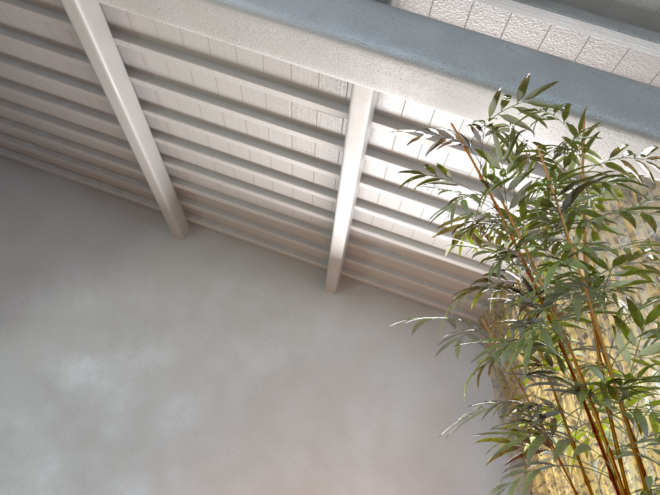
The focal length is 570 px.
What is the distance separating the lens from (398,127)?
4.01 metres

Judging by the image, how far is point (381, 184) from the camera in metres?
4.81

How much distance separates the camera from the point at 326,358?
21.7ft

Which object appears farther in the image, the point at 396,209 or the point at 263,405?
the point at 263,405

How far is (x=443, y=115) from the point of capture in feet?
12.5

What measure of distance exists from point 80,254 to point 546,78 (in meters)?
5.97

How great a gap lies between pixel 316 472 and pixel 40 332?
11.5ft

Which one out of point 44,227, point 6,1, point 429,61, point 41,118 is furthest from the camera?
point 44,227

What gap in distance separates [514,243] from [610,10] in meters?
1.36

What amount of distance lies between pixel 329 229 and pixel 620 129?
3.66 meters

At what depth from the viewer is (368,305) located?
691cm

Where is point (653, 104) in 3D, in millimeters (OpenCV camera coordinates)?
(1493, -663, 2641)

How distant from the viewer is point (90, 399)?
20.7 feet

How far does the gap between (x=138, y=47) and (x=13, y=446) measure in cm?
450

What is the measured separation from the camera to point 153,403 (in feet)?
20.7

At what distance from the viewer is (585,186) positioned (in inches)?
73.4

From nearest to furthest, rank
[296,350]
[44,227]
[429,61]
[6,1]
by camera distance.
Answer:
[429,61] → [6,1] → [296,350] → [44,227]

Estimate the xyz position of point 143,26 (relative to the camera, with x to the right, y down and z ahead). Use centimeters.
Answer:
(-133, -157, 406)

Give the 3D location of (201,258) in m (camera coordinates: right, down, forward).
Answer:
(-1.58, 0.13, 7.03)

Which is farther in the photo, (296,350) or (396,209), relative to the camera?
(296,350)

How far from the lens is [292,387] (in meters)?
6.48

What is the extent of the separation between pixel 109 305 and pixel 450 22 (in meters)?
5.23

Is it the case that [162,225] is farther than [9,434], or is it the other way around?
[162,225]
